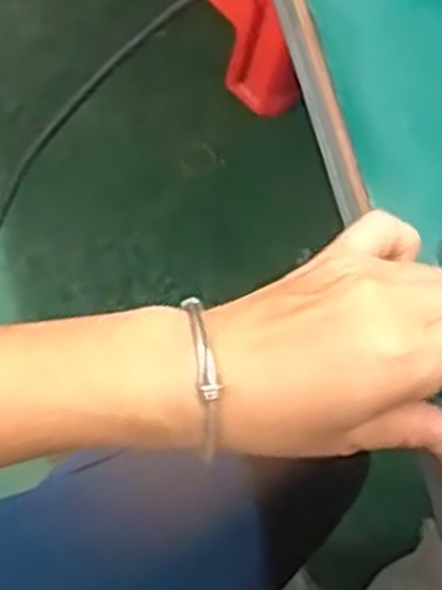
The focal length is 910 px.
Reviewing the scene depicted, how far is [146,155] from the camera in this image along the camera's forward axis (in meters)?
1.15

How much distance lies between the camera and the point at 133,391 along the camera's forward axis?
0.32 m

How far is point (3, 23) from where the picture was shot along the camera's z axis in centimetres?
123.4

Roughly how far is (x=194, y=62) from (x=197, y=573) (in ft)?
2.80

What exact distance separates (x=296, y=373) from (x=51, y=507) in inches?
10.56

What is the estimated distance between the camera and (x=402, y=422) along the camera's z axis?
34.5 cm

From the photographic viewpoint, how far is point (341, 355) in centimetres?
31.5

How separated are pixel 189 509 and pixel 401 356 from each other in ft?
0.90

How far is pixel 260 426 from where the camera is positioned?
12.63 inches

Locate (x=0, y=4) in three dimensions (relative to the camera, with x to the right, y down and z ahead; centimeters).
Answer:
(-29.8, -38.8, 123.9)

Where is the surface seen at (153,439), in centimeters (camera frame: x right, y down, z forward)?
(-2.5, 5.3, 32.7)

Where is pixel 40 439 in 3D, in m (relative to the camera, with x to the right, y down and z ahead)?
(-0.065, 0.052, 0.323)

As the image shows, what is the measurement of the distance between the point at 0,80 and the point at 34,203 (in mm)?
196

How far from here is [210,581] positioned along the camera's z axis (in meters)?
0.54

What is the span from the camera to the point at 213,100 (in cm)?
122.4

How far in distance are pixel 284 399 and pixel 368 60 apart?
0.568 feet

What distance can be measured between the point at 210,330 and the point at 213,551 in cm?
25.6

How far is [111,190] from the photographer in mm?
1135
